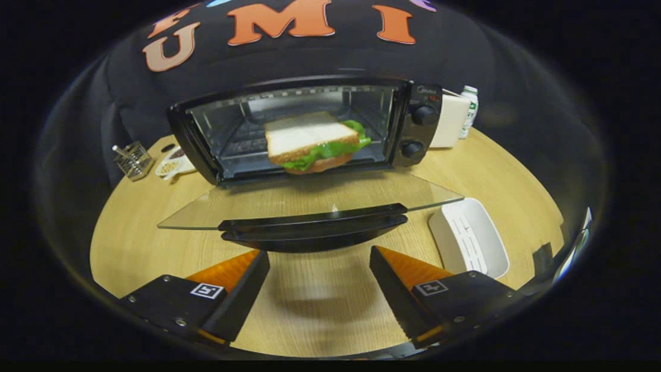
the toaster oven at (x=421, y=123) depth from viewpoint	23.7 centimetres.
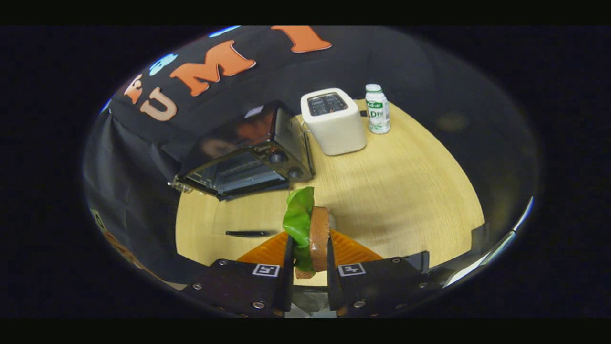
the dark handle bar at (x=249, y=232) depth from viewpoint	37.6 centimetres.
